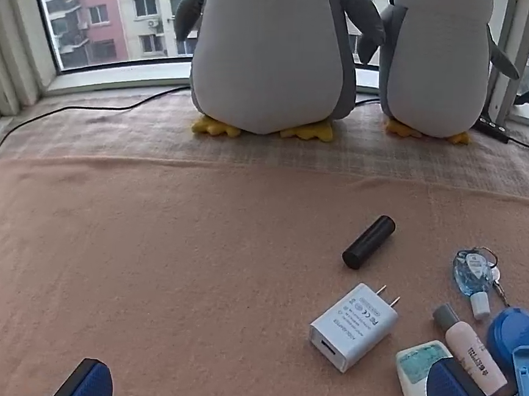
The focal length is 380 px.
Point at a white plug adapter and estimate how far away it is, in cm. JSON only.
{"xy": [354, 326], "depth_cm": 21.5}
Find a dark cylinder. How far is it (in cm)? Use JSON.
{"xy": [384, 227], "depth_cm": 27.5}
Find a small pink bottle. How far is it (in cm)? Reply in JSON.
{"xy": [462, 340], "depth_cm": 21.1}
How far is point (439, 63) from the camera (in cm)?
31.0
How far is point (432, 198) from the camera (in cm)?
31.6
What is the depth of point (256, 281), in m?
0.264
